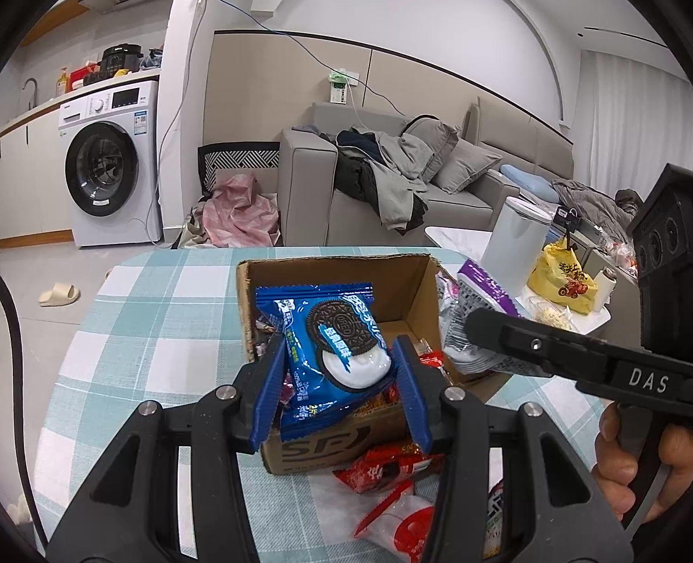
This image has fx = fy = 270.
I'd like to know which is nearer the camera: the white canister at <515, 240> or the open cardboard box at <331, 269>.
The open cardboard box.
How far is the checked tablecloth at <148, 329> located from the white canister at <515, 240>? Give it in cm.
80.3 cm.
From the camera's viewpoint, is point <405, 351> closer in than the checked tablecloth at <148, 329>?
Yes.
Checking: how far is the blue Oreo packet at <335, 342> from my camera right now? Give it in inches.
5.1 in.
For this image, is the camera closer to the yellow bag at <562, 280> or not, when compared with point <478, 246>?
Yes.
